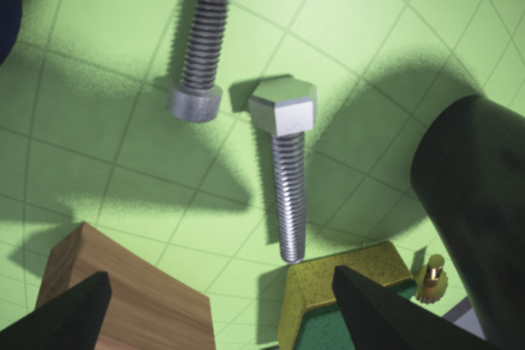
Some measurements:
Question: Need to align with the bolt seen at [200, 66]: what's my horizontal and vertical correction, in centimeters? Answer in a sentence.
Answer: The horizontal and vertical correction to target the bolt seen at [200, 66] is 0.5 cm to the left and 6.3 cm up.

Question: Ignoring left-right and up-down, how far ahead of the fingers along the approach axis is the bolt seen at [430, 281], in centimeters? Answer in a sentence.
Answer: The bolt seen at [430, 281] lies ahead of the gripper tips, along the gripper axis, by 6.3 cm.

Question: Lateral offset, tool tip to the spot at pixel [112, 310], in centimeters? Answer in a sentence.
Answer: The arm's lateral step to align the jaws with the spot at pixel [112, 310] is 4.1 cm to the left.

